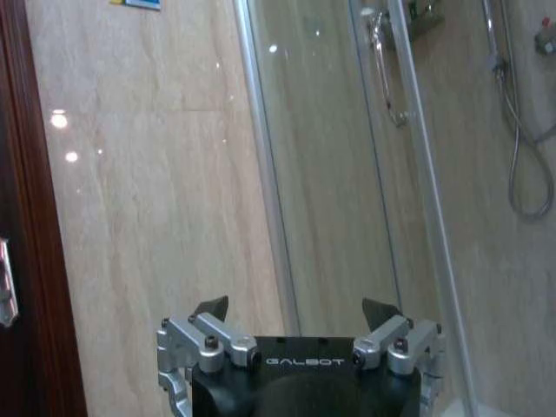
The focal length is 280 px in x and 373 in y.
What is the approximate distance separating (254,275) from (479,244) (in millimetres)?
965

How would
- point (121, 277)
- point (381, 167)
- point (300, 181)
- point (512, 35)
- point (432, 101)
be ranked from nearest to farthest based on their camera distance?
point (381, 167) < point (121, 277) < point (300, 181) < point (512, 35) < point (432, 101)

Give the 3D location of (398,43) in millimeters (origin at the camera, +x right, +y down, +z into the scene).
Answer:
(215, -233, 522)

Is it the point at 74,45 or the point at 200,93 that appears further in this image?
the point at 200,93

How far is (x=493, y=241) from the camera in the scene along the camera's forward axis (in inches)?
44.32

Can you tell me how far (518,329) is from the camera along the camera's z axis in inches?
42.82

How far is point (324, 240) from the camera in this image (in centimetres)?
72.3

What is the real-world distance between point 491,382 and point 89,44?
5.438 ft

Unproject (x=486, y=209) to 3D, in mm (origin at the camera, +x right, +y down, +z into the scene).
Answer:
(826, -4, 1134)

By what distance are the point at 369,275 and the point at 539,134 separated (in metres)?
0.856

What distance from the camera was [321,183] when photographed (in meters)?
0.714

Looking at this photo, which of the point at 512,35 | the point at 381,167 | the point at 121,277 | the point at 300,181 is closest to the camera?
the point at 381,167

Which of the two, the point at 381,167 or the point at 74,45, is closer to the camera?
the point at 381,167

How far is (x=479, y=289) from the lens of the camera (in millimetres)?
1182

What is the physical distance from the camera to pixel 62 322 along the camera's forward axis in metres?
0.576

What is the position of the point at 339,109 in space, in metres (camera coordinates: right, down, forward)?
(0.130, -0.172, 0.642)

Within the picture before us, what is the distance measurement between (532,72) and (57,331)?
1494mm

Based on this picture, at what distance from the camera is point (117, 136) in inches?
26.73

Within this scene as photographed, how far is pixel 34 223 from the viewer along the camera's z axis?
569 millimetres

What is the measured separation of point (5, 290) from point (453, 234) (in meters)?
1.500

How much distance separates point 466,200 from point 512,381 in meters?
0.566

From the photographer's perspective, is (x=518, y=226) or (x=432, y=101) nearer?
(x=518, y=226)

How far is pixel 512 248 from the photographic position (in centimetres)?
107.8
